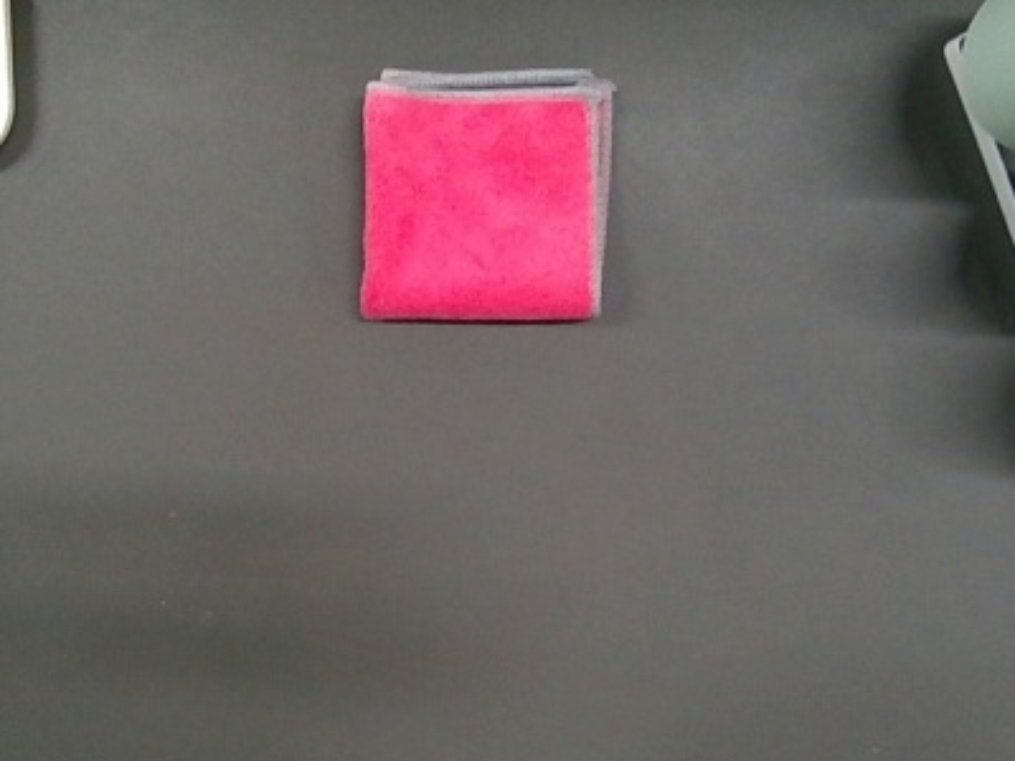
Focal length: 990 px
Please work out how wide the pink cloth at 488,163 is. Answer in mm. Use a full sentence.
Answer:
The real width of the pink cloth at 488,163 is roughly 117 millimetres.
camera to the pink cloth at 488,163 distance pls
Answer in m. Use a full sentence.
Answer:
The estimated depth of the pink cloth at 488,163 from the camera is 0.48 metres.
